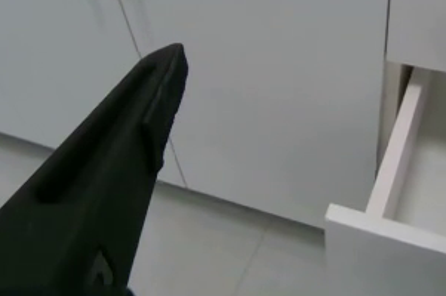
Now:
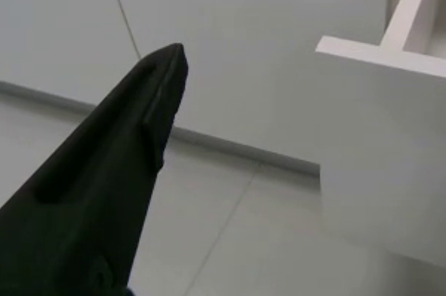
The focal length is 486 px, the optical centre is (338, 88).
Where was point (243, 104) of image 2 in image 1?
[258, 180]
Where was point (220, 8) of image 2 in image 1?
[241, 112]
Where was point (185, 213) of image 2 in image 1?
[207, 266]
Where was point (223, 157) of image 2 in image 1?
[237, 213]
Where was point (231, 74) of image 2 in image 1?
[248, 158]
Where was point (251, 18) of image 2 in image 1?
[267, 121]
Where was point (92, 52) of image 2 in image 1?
hidden
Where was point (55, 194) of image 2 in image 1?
on the gripper
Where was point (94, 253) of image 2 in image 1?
on the gripper
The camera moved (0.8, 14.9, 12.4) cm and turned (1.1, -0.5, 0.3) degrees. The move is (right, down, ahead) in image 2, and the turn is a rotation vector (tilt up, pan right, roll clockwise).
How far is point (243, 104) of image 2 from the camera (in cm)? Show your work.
Same point in image 1: (258, 180)
Lens distortion: small
Without the rotation = (258, 180) rotated by (-1.1, 0.5, -0.3) degrees = (263, 190)
Shift in y = 190 - 104 = 86 px
Pixels from centre = 190 - 88 = 102 px
Depth = (focal length × move down - pixels from centre × move ahead) / shift = (486 × 14.9 - 102 × 12.4) / 86 = (7241.4 - 1264.8) / 86 = 5976.6 / 86 = 69.5 cm
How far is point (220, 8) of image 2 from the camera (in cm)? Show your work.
Same point in image 1: (241, 112)
Lens distortion: small
Without the rotation = (241, 112) rotated by (-1.1, 0.5, -0.3) degrees = (245, 122)
Shift in y = 122 - 8 = 114 px
Pixels from centre = 122 - 88 = 34 px
Depth = (focal length × move down - pixels from centre × move ahead) / shift = (486 × 14.9 - 34 × 12.4) / 114 = (7241.4 - 421.6) / 114 = 6819.8 / 114 = 59.8 cm
